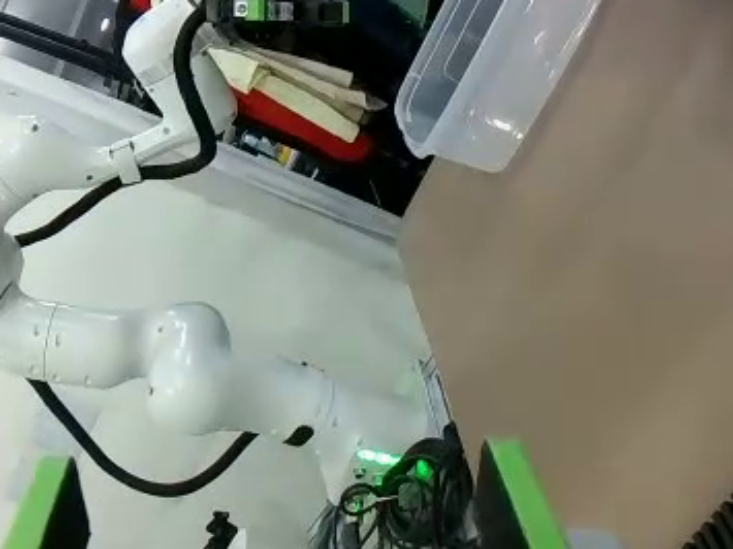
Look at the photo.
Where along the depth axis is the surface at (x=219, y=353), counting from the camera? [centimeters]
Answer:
Approximately 96.2 cm.
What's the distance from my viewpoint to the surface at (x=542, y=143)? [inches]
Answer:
Approximately 29.7 in.
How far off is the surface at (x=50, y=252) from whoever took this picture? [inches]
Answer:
Approximately 78.0 in.
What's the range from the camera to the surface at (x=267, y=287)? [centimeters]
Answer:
Approximately 210.8 cm.
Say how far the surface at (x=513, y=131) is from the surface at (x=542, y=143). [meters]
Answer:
Approximately 0.041 m.
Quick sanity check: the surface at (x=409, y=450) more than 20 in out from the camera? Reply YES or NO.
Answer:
YES.
